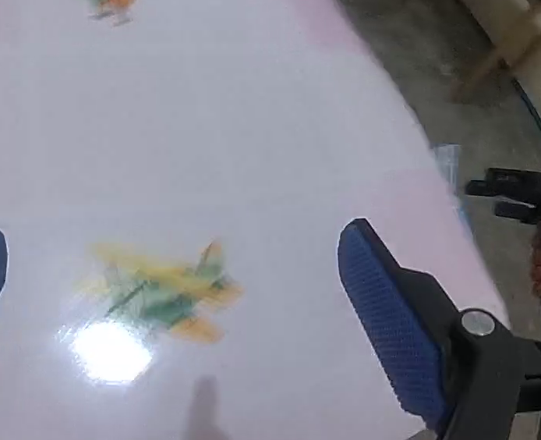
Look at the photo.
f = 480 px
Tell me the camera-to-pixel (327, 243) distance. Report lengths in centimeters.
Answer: ~25.8 centimeters
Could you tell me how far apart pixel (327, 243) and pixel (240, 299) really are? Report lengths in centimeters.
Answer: ~6.2 centimeters
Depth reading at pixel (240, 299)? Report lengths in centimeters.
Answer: ~22.2 centimeters
